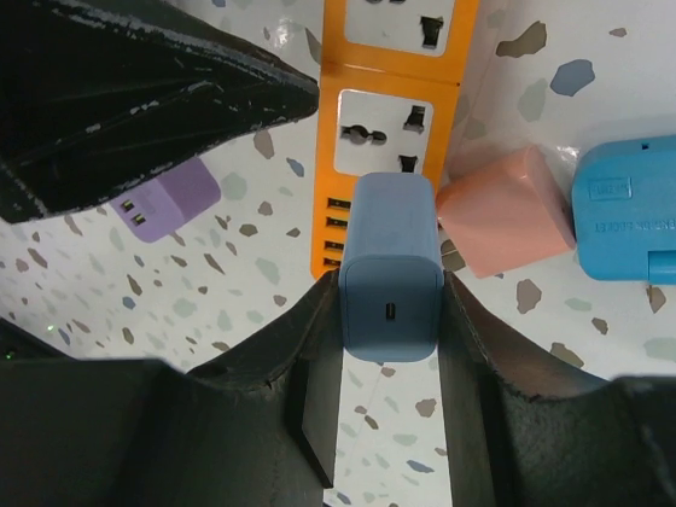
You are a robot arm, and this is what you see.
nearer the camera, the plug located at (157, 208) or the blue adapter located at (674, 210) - the blue adapter
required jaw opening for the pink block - 47 mm
